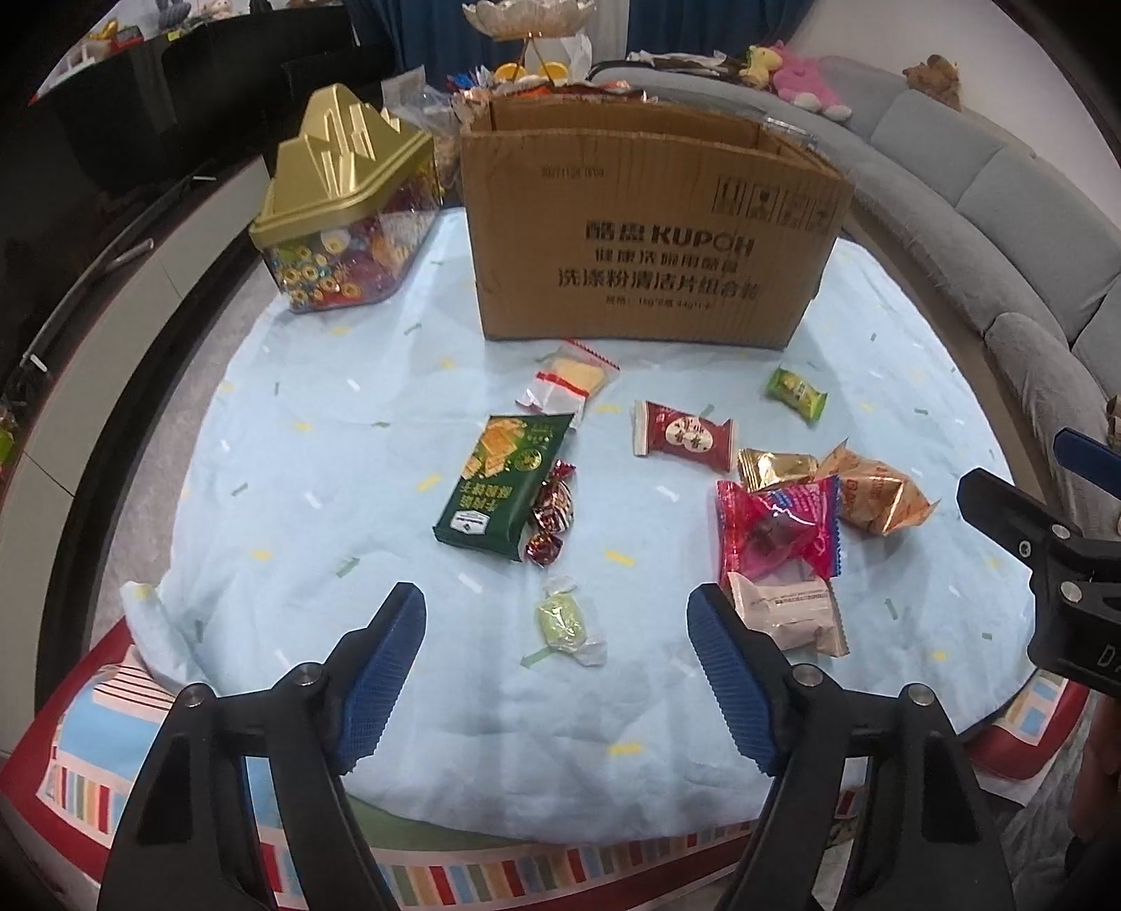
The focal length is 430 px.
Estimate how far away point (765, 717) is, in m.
0.06
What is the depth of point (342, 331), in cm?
30.8
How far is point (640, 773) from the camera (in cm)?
15.8
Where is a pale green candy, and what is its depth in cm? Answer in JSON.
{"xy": [565, 621], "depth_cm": 19.5}
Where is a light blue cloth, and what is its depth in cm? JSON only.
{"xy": [316, 491], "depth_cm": 23.3}
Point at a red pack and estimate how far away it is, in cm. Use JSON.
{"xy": [684, 439], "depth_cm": 23.2}
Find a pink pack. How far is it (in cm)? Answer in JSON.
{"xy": [782, 526], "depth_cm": 19.4}
